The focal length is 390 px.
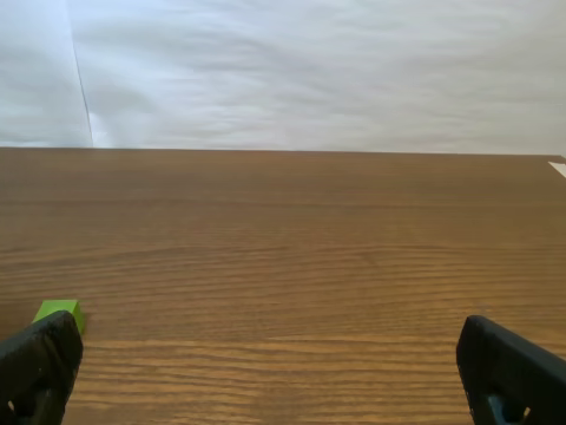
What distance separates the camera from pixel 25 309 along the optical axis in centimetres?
31.8

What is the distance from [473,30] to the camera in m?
0.55

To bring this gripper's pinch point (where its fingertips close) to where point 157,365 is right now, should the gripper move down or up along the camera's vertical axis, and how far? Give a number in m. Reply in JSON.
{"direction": "down", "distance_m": 0.082}

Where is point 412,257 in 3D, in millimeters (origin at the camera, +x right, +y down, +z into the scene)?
(135, 48, 410)

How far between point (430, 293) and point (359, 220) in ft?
0.43

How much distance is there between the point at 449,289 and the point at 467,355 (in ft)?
0.99

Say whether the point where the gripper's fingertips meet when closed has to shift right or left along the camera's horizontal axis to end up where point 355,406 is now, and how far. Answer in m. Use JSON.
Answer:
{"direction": "right", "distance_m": 0.053}

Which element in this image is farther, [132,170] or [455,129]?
[455,129]

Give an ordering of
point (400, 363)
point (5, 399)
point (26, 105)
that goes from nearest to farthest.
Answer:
1. point (5, 399)
2. point (400, 363)
3. point (26, 105)

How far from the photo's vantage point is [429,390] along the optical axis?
27.8 cm

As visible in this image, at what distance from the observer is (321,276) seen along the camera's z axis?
1.232 ft

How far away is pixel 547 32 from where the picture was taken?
560mm

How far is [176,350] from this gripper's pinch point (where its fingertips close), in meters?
0.22

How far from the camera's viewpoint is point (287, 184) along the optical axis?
1.753ft

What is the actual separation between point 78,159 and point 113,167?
0.204ft

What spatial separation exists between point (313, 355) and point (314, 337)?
0.73 inches

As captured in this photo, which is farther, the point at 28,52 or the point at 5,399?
the point at 28,52

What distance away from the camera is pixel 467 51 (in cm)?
56.7

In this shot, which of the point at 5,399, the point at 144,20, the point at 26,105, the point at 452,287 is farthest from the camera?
the point at 26,105

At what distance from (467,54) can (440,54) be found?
0.04 m

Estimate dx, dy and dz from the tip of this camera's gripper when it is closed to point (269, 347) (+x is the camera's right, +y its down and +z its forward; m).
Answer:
(-0.007, 0.074, 0.202)

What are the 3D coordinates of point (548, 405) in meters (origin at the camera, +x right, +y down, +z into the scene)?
(0.047, 0.034, 0.070)

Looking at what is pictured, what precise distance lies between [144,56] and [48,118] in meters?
0.18

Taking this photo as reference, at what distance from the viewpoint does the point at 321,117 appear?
2.003 ft

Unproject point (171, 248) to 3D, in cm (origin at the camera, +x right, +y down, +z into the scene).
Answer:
(-11.7, 3.8, 40.0)

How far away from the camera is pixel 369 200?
0.51m

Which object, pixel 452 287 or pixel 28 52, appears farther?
pixel 28 52
